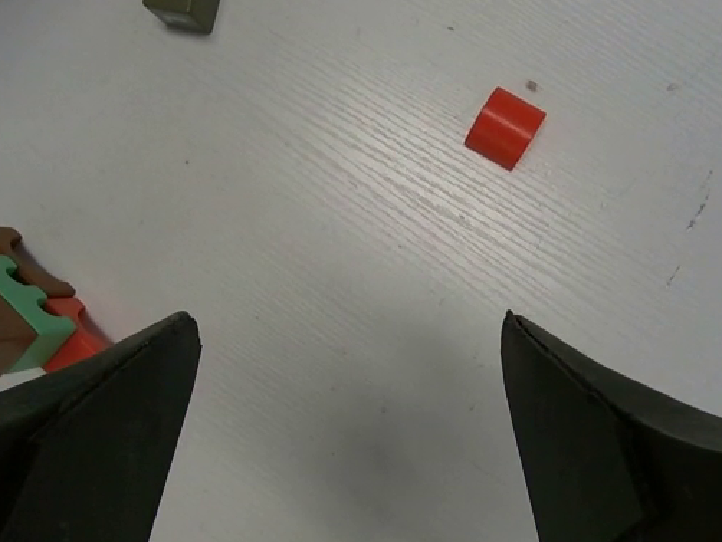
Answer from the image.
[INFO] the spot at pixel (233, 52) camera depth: 33.0 centimetres
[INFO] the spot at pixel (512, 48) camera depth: 30.8 centimetres
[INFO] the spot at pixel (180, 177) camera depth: 33.4 centimetres
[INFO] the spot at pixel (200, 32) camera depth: 33.2 centimetres
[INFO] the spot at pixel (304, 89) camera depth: 32.4 centimetres
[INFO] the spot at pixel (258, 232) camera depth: 32.8 centimetres
